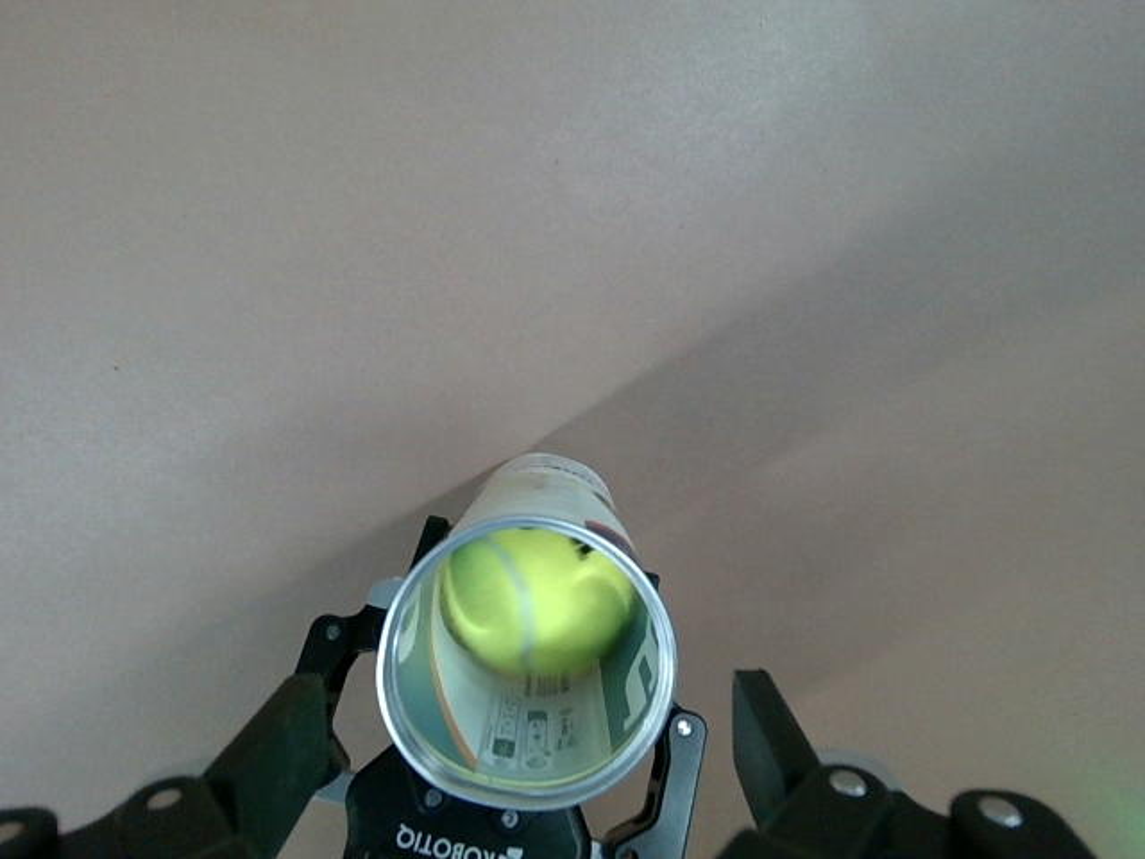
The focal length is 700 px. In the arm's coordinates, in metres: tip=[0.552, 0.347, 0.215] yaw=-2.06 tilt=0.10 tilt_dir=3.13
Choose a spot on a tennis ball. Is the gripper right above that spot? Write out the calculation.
Tennis ball: pixel (534, 600)
Going straight down, the gripper lands at: (531, 598)
Offset right in the image ≈ 0.000 m
Offset up in the image ≈ -0.001 m
Image right, in the arm's axes = (cos(yaw), sin(yaw)) = (cos(-2.06), sin(-2.06)) = (-0.470, -0.883)
Image up, in the arm's axes = (-sin(yaw), cos(yaw)) = (0.883, -0.470)
Move = offset right × image right + offset up × image up = 0.000 × (-0.470, -0.883) + (-0.001) × (0.883, -0.470) = (-0.001, 0.000) m
Target = tip + move = (0.552, 0.347) + (-0.001, 0.000) = (0.551, 0.347) m
Length of the move = √((-0.001)² + 0.000²) = 0.001 m
Lined up (within 0.02 m)? 0.001 < 0.02, so yes
